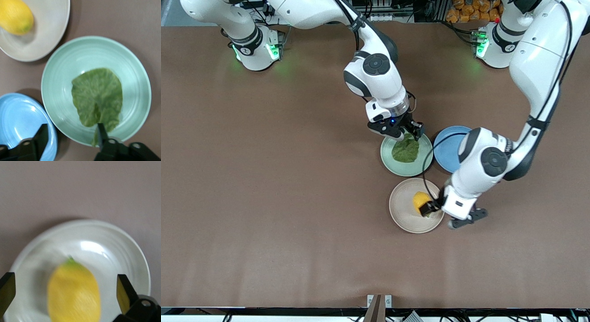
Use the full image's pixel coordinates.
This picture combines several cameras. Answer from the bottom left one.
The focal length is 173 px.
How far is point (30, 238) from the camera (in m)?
0.228
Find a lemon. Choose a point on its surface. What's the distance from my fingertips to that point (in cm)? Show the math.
Where the fingertips would meet: at (66, 282), depth: about 16.4 cm
Lemon: at (73, 295), depth: about 19.1 cm
Ahead = object depth - fingertip depth = 19.1 - 16.4 = 2.7 cm
Right of the fingertips: about 0.7 cm
Down from the fingertips: about 2.5 cm
Distance = sqrt(ahead^2 + right^2 + down^2) = sqrt(2.7^2 + 0.7^2 + 2.5^2) = 3.7 cm
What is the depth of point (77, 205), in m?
0.243
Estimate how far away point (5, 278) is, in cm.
13.9
